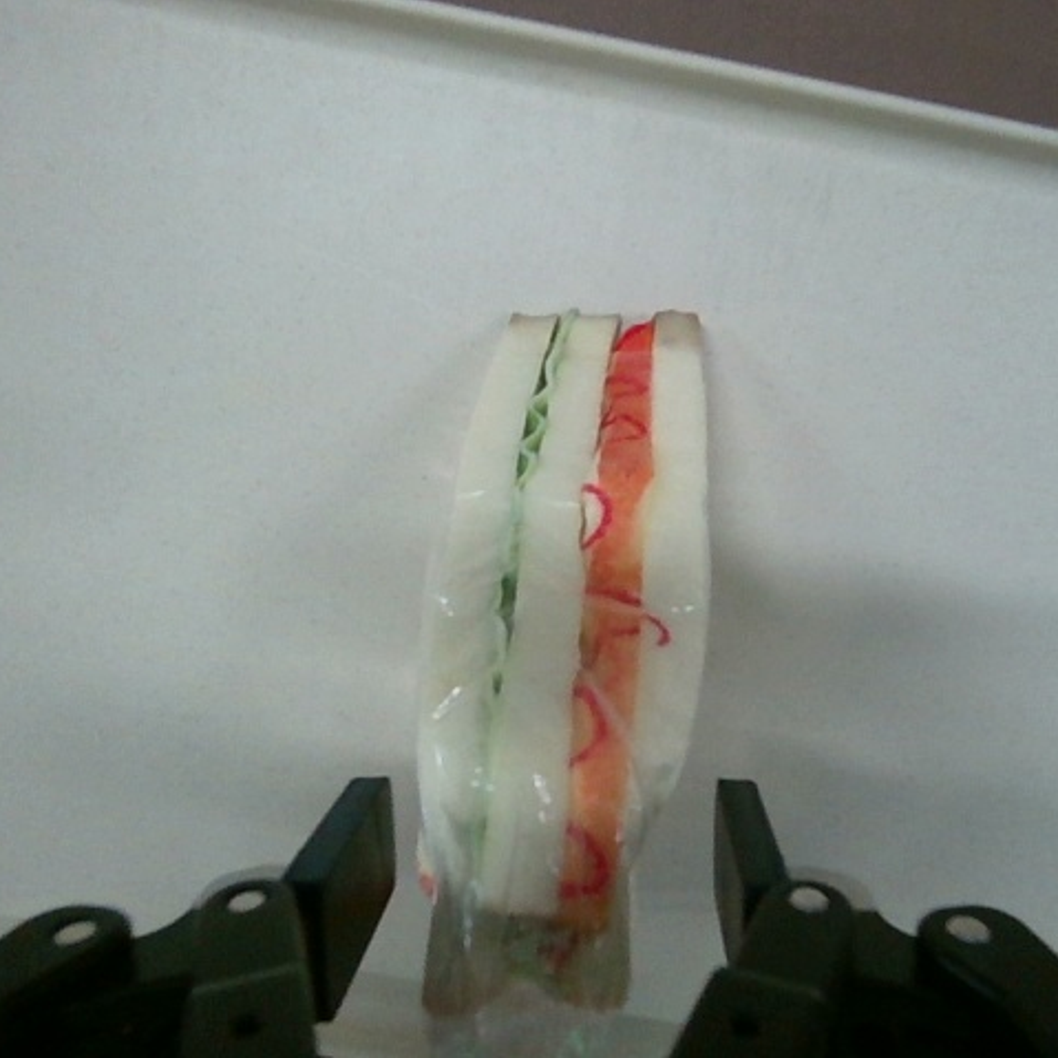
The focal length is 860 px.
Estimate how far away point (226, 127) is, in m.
0.197
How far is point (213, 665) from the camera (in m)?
0.219
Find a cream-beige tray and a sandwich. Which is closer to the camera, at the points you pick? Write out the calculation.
Cream-beige tray: at (173, 330), depth ≈ 20.5 cm
Sandwich: at (568, 661), depth ≈ 14.7 cm
Comparison: 14.7 < 20.5
Closer: sandwich
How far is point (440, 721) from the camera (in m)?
0.149
